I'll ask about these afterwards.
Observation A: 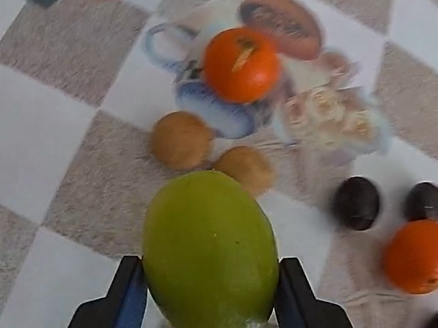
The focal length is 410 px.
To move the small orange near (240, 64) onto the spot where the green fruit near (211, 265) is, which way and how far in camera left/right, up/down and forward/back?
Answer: Left: 1.4 cm / down: 6.8 cm / back: 7.9 cm.
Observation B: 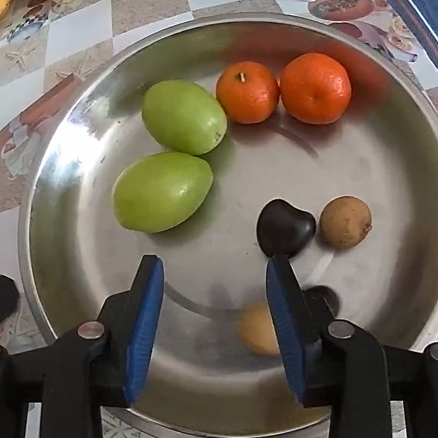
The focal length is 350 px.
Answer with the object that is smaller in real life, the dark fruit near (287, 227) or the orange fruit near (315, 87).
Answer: The dark fruit.
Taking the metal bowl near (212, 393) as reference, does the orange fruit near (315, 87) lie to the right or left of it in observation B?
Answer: Right.
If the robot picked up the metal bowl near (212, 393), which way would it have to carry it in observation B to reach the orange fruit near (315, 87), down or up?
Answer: Up.
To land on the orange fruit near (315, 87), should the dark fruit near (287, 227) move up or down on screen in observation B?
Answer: Up.
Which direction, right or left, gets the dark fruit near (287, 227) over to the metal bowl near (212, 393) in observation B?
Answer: Left.
